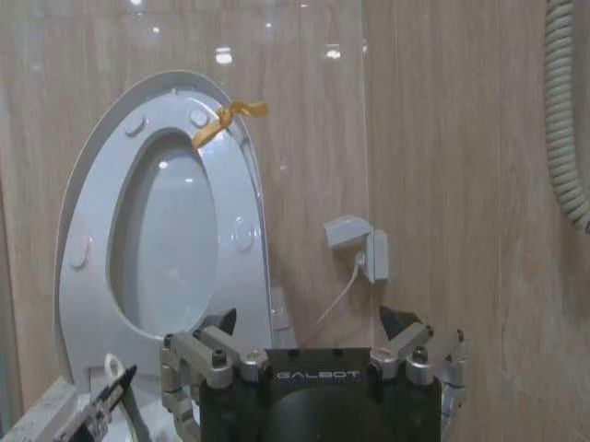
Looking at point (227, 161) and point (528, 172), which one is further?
point (227, 161)

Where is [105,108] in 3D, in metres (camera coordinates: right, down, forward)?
(-0.548, -0.247, 0.833)

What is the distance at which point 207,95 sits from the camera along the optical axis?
24.18 inches

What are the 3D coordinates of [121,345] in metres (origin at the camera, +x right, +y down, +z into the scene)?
(-0.318, 0.164, 0.526)

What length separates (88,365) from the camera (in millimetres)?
537

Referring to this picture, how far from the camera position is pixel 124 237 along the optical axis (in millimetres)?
563

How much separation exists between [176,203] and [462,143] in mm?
522

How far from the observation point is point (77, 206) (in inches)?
21.61

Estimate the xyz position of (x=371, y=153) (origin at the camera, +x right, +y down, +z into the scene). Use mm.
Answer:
(208, -152, 846)

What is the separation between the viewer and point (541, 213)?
0.987 ft

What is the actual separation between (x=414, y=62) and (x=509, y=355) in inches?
17.03

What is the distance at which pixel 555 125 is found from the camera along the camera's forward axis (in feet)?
0.920

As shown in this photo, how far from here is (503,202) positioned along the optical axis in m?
0.356

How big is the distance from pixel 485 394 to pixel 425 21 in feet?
1.551

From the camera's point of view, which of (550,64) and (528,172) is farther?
(528,172)

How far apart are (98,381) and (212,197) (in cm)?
33.8

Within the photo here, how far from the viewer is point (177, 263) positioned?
1.919ft

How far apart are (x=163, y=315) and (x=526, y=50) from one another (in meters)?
0.620

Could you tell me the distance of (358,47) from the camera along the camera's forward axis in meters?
0.860

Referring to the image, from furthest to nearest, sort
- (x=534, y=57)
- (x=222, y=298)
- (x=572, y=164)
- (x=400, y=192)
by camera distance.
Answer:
1. (x=400, y=192)
2. (x=222, y=298)
3. (x=534, y=57)
4. (x=572, y=164)

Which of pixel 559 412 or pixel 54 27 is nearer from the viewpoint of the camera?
pixel 559 412

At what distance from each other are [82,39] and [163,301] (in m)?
0.668

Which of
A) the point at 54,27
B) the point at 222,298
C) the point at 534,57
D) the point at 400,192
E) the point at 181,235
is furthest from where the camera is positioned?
the point at 54,27
